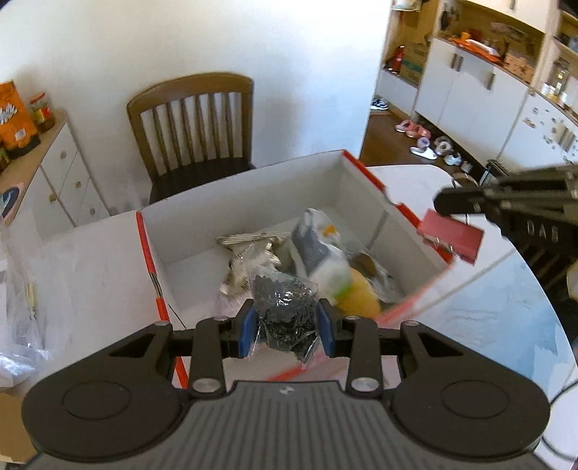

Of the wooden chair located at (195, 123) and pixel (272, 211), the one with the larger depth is the wooden chair located at (195, 123).
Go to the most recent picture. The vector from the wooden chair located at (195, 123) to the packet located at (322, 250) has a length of 89.2 cm.
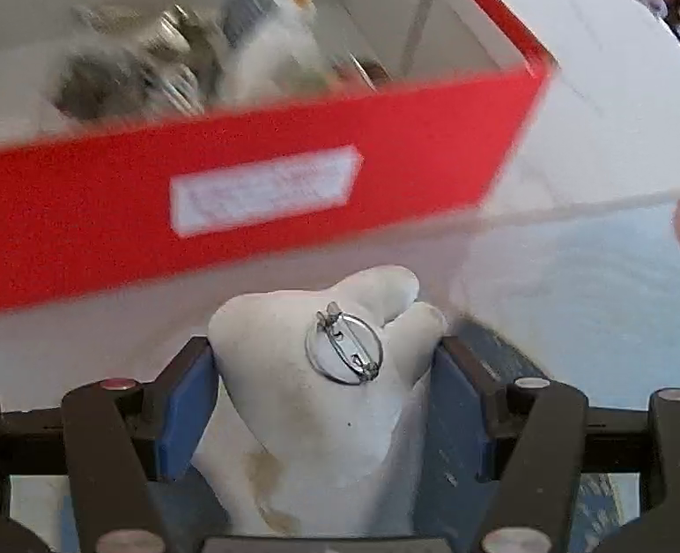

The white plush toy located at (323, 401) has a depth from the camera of 14.3 cm.
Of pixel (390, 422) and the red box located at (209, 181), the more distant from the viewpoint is the red box located at (209, 181).
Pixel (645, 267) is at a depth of 37.8 cm.
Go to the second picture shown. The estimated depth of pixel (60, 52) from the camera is 38.4 cm.
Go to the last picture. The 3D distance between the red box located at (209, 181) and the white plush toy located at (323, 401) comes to 14.1 cm.
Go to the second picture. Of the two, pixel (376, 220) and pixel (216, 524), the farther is pixel (376, 220).
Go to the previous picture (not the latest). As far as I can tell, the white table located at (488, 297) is 34.3 cm from the camera.
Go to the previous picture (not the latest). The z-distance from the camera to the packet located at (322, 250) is 26.6 cm.
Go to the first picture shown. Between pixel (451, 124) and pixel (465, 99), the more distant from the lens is pixel (451, 124).
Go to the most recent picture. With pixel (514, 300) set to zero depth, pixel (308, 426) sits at -20.2 cm.
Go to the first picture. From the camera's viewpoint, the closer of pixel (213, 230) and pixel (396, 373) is pixel (396, 373).
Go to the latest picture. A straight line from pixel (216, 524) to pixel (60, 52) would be 30.7 cm long.
